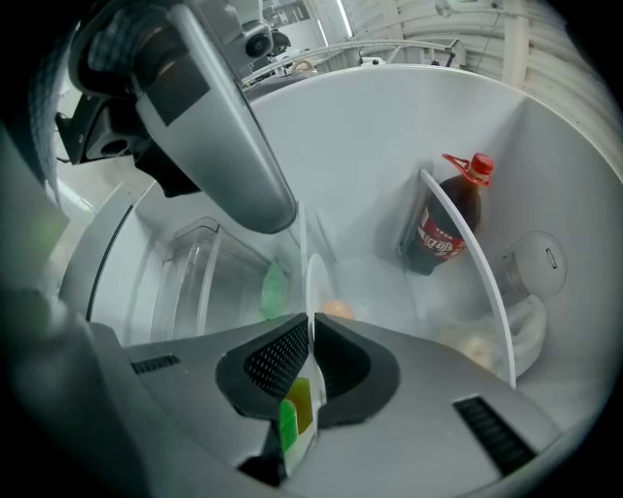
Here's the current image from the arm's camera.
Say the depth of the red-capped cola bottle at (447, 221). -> About 17 cm from the camera.
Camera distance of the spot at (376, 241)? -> I'd estimate 36 cm.
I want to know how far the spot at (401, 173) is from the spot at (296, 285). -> approx 40 cm
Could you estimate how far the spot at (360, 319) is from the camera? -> About 36 cm.
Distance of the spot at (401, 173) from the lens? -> The spot at (401, 173) sits about 19 cm away.
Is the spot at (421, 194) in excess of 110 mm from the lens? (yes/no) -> Yes
